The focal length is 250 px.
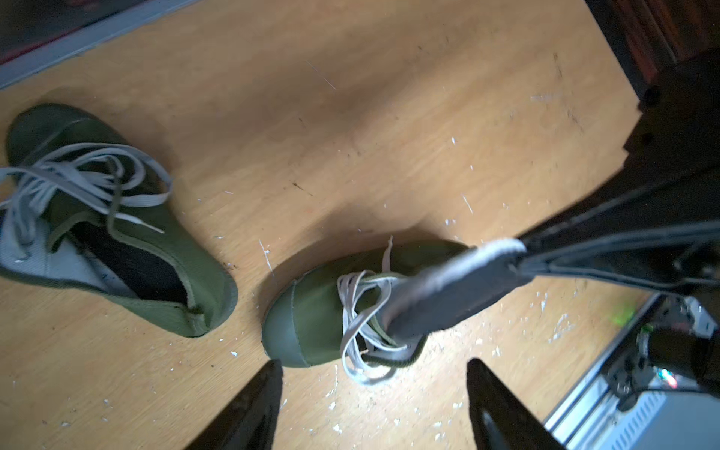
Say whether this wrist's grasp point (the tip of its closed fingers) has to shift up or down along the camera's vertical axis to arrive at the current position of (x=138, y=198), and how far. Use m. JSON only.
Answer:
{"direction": "up", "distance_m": 0.075}

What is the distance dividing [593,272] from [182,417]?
385 mm

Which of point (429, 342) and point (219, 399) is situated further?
point (429, 342)

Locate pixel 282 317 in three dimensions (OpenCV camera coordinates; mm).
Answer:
(-88, 89, 263)

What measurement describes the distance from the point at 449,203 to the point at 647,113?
0.25 meters

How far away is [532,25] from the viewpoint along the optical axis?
415mm

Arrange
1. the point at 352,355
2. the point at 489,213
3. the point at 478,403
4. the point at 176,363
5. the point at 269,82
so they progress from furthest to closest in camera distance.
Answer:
the point at 489,213 > the point at 269,82 > the point at 176,363 > the point at 352,355 > the point at 478,403

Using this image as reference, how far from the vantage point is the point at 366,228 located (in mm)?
334

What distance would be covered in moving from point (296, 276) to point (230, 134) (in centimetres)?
18.0

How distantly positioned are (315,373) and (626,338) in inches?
19.69

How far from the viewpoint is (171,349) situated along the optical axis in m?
0.28

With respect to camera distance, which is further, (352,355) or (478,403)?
(352,355)

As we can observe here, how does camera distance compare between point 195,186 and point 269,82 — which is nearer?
point 195,186

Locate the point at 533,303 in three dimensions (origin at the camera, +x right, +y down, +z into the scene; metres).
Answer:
(0.253, 0.110, 0.384)

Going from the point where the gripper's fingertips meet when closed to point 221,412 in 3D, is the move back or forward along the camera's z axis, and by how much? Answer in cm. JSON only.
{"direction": "back", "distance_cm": 2.9}

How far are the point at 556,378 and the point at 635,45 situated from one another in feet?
1.82

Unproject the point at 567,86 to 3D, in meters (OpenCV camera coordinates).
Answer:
(0.338, -0.222, 0.423)

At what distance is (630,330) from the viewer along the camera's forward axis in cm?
41.8

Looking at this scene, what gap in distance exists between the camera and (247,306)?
0.971ft

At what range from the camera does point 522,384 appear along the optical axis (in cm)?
37.1

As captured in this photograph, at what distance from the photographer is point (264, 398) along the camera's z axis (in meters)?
0.08

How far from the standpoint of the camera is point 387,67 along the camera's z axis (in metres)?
0.35

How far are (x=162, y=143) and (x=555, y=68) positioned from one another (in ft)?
1.92

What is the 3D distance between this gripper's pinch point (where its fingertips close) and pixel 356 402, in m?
0.27

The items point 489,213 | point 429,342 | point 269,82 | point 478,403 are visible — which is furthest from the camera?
point 489,213

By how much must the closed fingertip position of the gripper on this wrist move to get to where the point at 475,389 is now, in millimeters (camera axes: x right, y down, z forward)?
(33, -3, -18)

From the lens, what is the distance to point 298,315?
0.870ft
